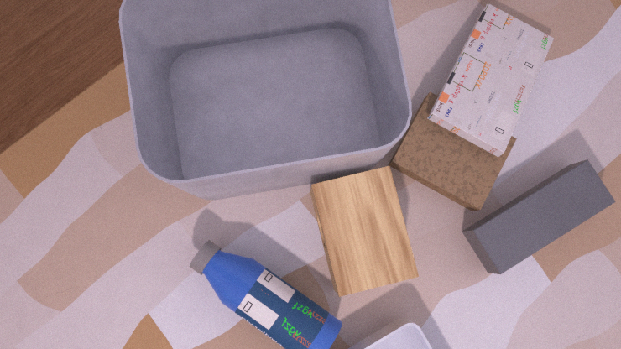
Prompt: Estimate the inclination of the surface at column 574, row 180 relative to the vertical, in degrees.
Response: About 90 degrees

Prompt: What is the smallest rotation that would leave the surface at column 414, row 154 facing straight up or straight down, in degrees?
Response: About 0 degrees

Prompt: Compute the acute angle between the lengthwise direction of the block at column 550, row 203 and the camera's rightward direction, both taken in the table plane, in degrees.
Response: About 31 degrees

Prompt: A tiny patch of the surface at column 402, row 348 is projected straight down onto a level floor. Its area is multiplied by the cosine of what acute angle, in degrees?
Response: About 0 degrees

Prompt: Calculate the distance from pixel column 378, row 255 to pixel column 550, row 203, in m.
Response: About 0.177 metres

